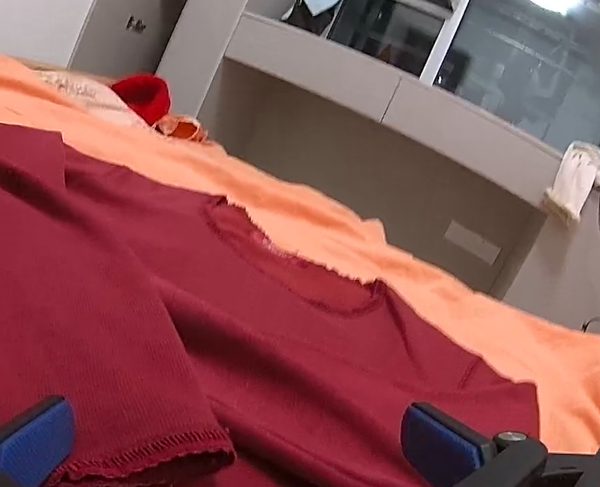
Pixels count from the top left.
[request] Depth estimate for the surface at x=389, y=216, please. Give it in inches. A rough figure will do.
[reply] 87 inches
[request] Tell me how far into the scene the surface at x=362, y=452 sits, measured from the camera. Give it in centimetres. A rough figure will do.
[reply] 19 centimetres
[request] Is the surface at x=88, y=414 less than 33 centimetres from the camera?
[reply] yes
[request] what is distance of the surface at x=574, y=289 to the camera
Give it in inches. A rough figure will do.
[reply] 59 inches
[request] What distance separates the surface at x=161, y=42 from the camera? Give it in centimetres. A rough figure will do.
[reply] 220 centimetres
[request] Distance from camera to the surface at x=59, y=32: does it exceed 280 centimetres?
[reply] no
